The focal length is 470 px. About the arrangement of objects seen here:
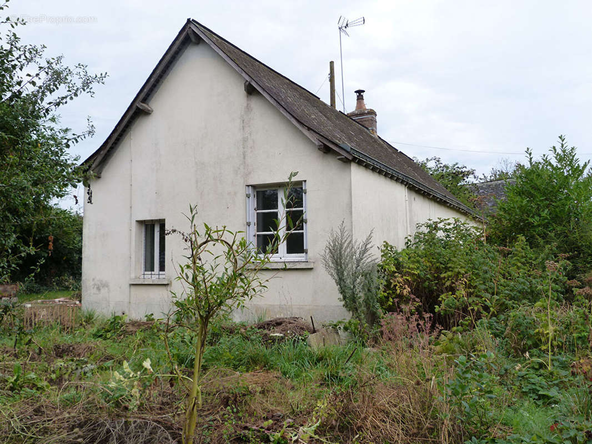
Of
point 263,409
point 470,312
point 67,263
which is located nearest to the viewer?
point 263,409

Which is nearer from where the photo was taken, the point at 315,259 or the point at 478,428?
the point at 478,428

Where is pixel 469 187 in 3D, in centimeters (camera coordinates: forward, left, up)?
(2656, -972, 191)

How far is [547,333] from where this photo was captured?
5.69 m

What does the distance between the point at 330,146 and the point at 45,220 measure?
4.79 meters

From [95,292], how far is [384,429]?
9.24 meters

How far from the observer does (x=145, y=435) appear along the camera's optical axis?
355cm

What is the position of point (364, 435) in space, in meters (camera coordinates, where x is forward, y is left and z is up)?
(3.92, -0.56, -1.77)

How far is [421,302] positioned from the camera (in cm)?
874

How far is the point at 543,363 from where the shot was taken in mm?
5340

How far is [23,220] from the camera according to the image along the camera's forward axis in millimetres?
6246

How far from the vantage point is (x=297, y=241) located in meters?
9.32

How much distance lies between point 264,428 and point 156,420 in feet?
2.93

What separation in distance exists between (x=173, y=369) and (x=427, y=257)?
20.8 feet

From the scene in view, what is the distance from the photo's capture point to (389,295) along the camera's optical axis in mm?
8758

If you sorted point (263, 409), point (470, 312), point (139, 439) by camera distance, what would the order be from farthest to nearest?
point (470, 312) > point (263, 409) > point (139, 439)

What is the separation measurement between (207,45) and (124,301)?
608 centimetres

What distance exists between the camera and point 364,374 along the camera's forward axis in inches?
196

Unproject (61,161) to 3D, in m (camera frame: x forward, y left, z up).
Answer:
(6.44, 3.18, 0.82)

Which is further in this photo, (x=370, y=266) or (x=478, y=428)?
(x=370, y=266)

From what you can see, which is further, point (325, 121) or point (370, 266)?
point (325, 121)

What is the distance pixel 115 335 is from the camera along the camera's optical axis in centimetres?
851

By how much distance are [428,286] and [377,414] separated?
518 cm
